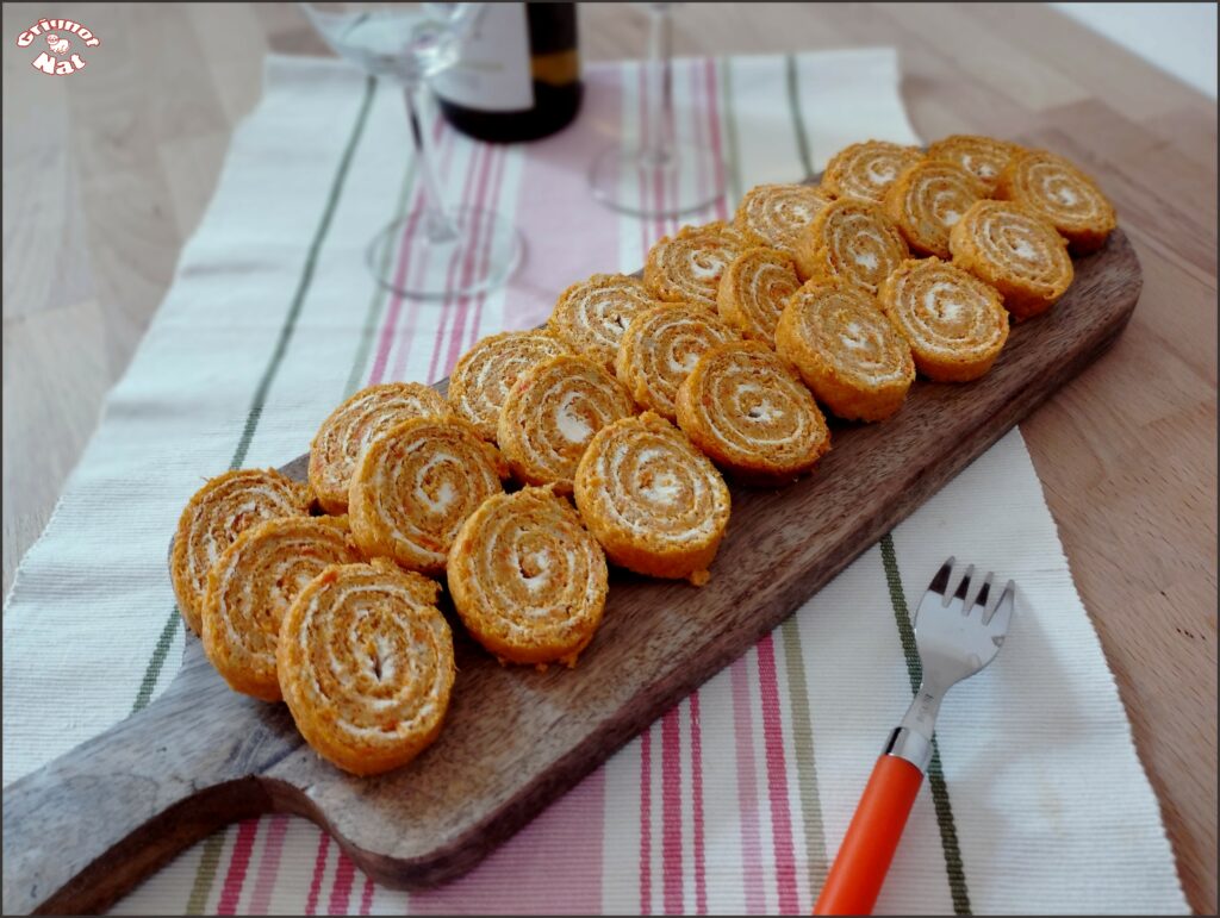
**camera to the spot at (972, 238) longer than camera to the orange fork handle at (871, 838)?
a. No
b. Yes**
b.

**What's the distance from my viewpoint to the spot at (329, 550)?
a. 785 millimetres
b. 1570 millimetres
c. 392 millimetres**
c.

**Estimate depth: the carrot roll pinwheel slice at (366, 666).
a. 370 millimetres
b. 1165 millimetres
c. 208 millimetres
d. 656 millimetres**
a.

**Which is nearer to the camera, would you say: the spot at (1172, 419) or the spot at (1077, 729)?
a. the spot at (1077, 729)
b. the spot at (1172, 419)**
a.

